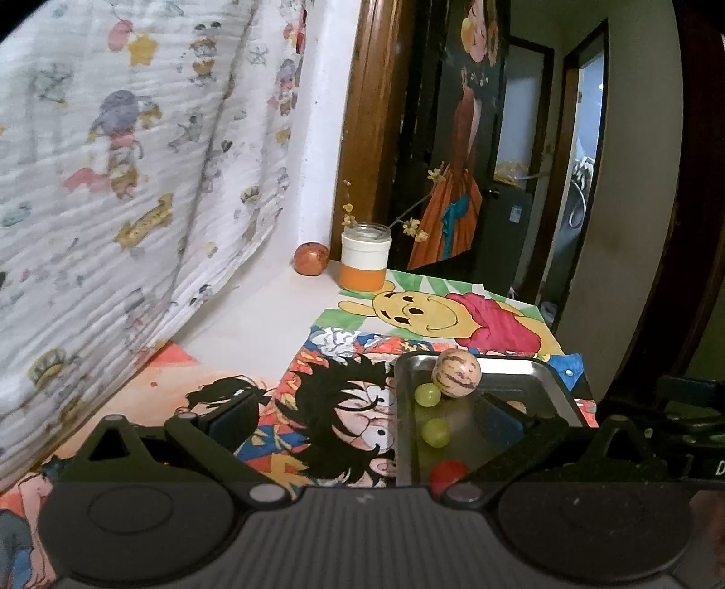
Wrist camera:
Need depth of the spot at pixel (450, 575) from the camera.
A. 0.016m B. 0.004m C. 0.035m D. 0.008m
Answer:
C. 0.035m
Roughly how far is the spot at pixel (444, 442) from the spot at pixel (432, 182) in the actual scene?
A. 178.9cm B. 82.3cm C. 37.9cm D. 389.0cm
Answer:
B. 82.3cm
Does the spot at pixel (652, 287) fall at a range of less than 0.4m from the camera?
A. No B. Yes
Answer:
A. No
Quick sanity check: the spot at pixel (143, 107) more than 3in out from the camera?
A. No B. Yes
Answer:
B. Yes
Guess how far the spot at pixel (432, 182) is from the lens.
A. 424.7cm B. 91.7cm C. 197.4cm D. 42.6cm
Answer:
B. 91.7cm
